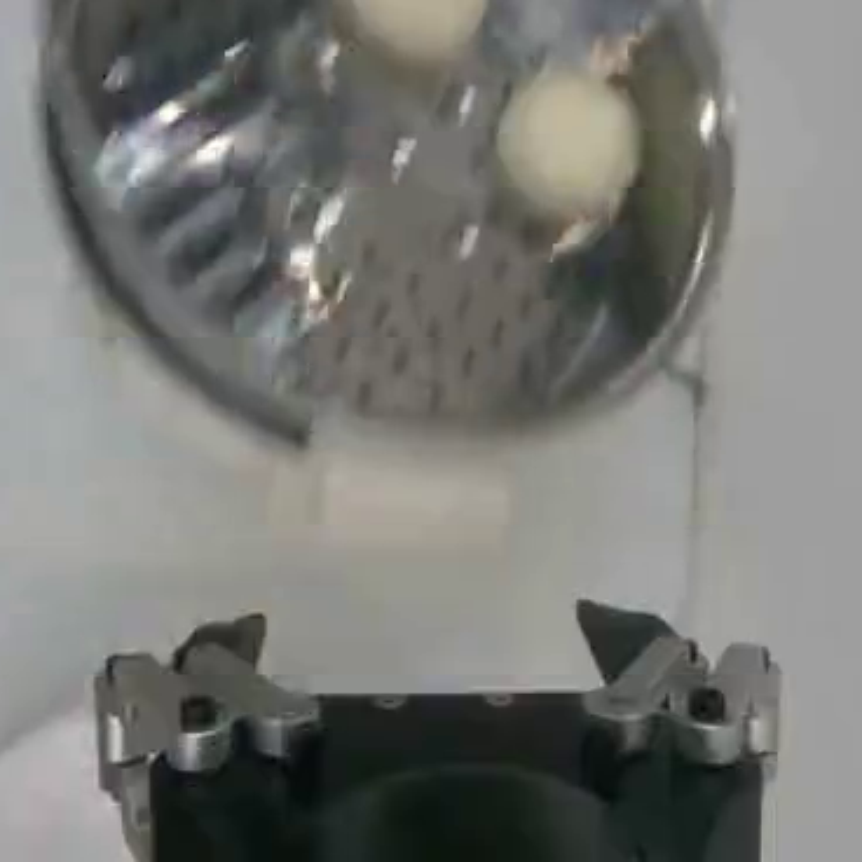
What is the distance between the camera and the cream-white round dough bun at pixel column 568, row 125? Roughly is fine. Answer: about 37 centimeters
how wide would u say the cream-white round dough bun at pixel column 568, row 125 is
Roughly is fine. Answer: about 7 centimeters
